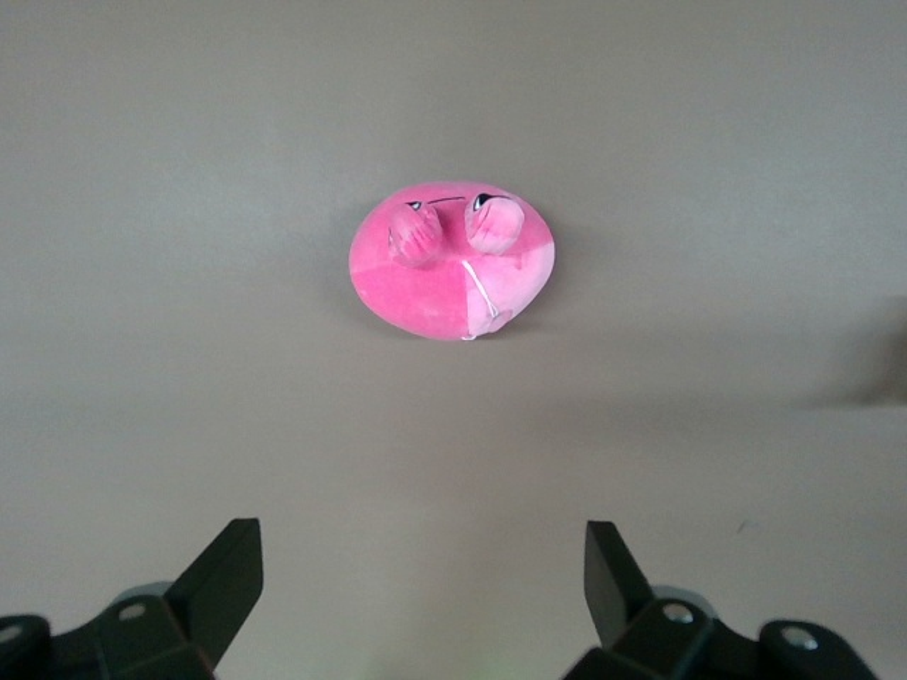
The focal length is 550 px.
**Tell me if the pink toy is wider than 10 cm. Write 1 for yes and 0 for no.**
1

